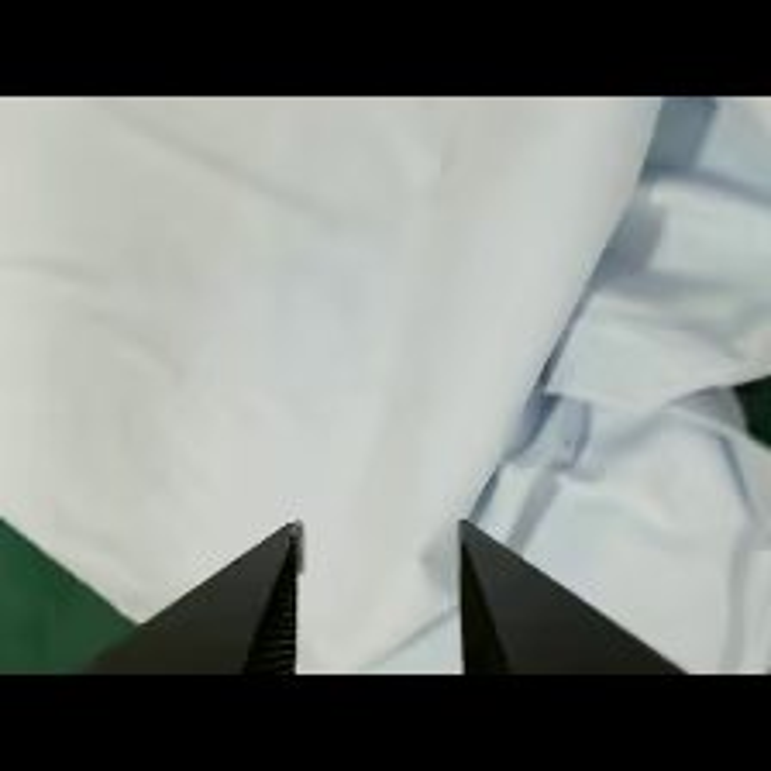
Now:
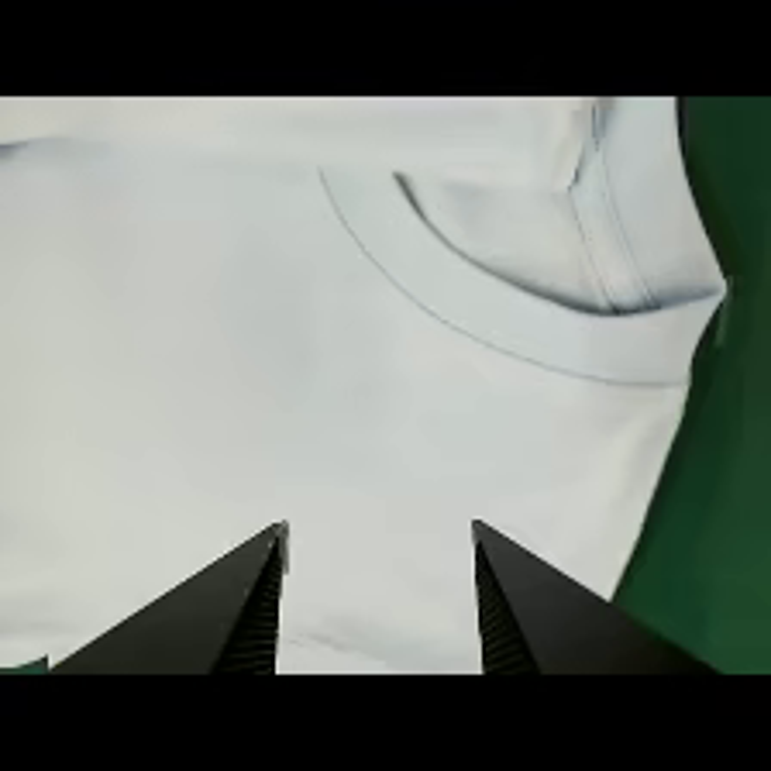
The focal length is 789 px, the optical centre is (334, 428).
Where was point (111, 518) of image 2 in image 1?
[402, 592]
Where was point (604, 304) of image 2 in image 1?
out of view
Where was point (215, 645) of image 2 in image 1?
on the gripper
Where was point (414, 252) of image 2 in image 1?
out of view
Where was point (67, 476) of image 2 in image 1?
[378, 542]
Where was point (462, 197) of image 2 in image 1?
out of view
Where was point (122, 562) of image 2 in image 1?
[390, 630]
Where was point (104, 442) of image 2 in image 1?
[433, 532]
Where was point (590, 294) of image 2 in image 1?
out of view
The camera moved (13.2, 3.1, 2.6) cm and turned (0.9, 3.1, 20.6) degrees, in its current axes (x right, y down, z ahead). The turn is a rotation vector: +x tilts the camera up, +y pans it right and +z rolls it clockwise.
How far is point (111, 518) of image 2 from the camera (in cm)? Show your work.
Same point in image 1: (402, 592)
Lens distortion: small
Without the rotation = (402, 592) rotated by (-0.9, -3.1, -20.6) degrees = (416, 577)
Parallax in x = 416 − 111 = 305 px
Pixels from centre = 416 − 334 = 82 px
Depth = (focal length × move right − pixels from centre × move ahead) / parallax = (789 × 13.2 − 82 × 2.6) / 305 = (10414.8 − 213.2) / 305 = 10201.6 / 305 = 33.4 cm
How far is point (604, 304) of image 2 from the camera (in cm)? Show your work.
Same point in image 1: out of view, so can't triangulate
Depth by eye ≈ 24.6 cm
